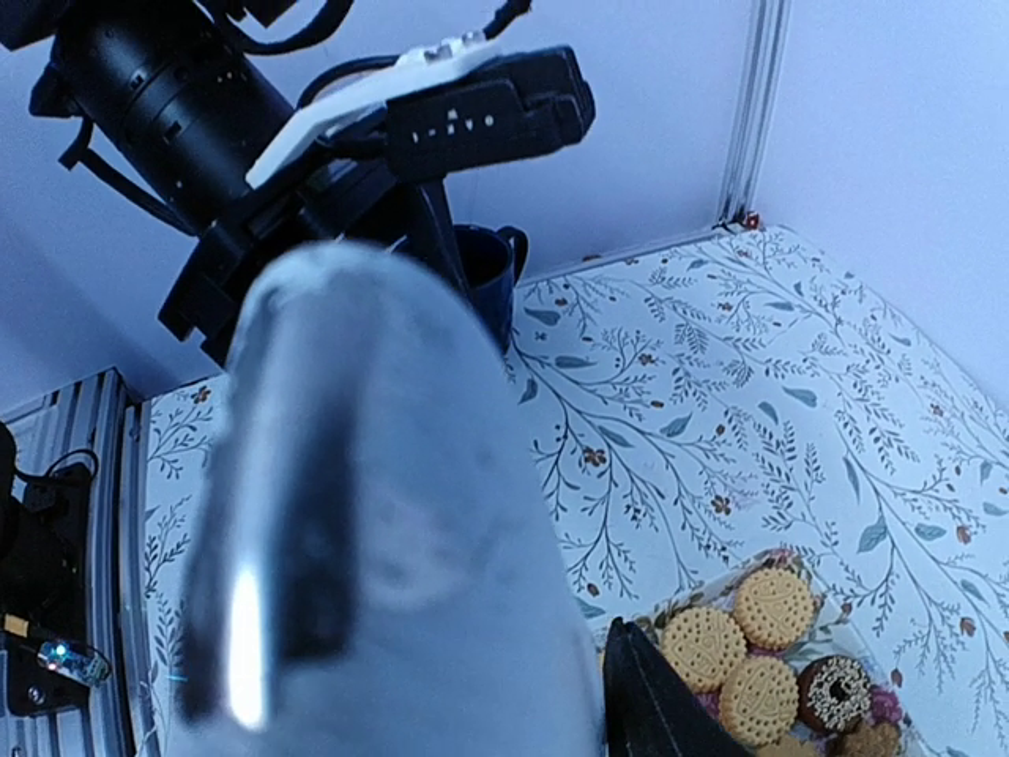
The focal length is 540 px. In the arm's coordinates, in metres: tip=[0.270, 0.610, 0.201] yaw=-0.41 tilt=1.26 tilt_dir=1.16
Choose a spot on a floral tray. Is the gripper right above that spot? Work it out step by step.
Floral tray: pixel (831, 634)
Spot straight below the gripper: (518, 756)
Offset right in the picture ≈ 0.180 m
Offset up in the picture ≈ 0.042 m
Picture right, in the arm's axes = (cos(yaw), sin(yaw)) = (cos(-0.41), sin(-0.41)) = (0.917, -0.399)
Picture up, in the arm's axes = (-sin(yaw), cos(yaw)) = (0.399, 0.917)
Move = offset right × picture right + offset up × picture up = 0.180 × (0.917, -0.399) + 0.042 × (0.399, 0.917) = (0.182, -0.033) m
Goal = tip + move = (0.270, 0.610) + (0.182, -0.033) = (0.452, 0.577) m
Distance to move = √(0.182² + (-0.033)²) = 0.185 m
Lined up (within 0.02 m)? 0.185 ≥ 0.02, so no
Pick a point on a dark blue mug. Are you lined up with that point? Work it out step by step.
Dark blue mug: pixel (492, 256)
Spot straight below the gripper: (518, 756)
Offset right in the picture ≈ -0.010 m
Offset up in the picture ≈ 0.316 m
Picture right, in the arm's axes = (cos(yaw), sin(yaw)) = (cos(-0.41), sin(-0.41)) = (0.917, -0.399)
Picture up, in the arm's axes = (-sin(yaw), cos(yaw)) = (0.399, 0.917)
Move = offset right × picture right + offset up × picture up = -0.010 × (0.917, -0.399) + 0.316 × (0.399, 0.917) = (0.117, 0.294) m
Goal = tip + move = (0.270, 0.610) + (0.117, 0.294) = (0.387, 0.904) m
Distance to move = √(0.117² + 0.294²) = 0.316 m
Lined up (within 0.02 m)? 0.316 ≥ 0.02, so no
